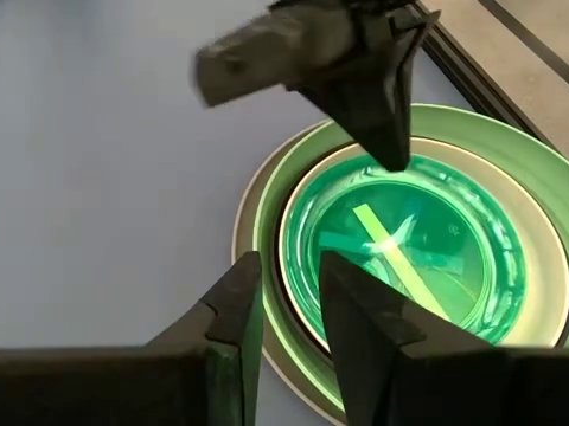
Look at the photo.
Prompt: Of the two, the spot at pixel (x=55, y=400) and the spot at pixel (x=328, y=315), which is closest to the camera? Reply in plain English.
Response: Should be the spot at pixel (x=55, y=400).

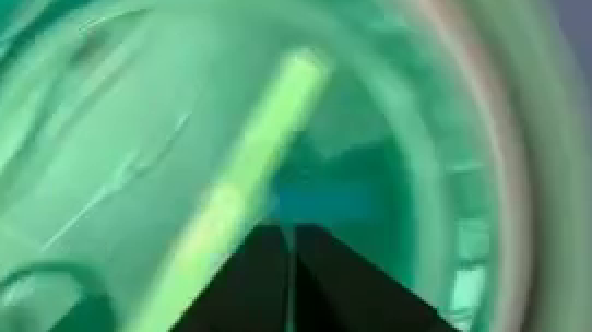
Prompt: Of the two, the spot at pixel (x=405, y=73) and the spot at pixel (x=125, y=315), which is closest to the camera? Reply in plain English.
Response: Should be the spot at pixel (x=125, y=315).

